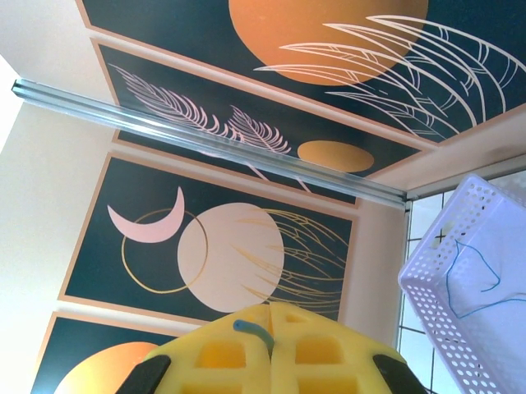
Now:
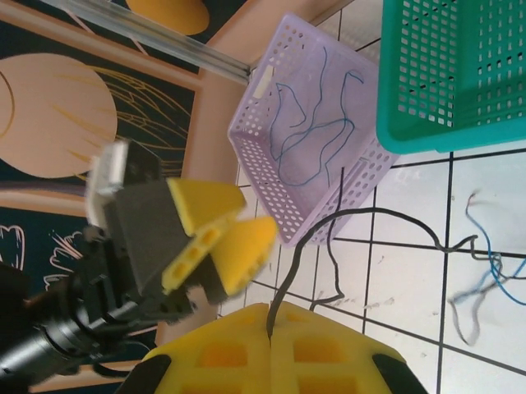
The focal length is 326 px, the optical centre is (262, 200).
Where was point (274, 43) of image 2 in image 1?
[457, 200]
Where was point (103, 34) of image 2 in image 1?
[274, 179]
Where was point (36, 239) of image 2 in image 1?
hidden
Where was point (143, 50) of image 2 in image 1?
[307, 188]
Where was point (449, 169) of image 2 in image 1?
out of view
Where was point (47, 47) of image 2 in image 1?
[233, 197]
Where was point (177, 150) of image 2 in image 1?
[336, 281]
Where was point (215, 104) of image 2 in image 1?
[371, 231]
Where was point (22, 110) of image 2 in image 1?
[212, 253]
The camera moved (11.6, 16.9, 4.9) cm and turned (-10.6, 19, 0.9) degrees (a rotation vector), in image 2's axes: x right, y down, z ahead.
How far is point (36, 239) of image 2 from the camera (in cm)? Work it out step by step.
Same point in image 1: hidden, so can't triangulate
Depth: about 63.6 cm
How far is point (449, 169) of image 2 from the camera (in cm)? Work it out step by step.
Same point in image 1: out of view, so can't triangulate
Depth: about 36.0 cm
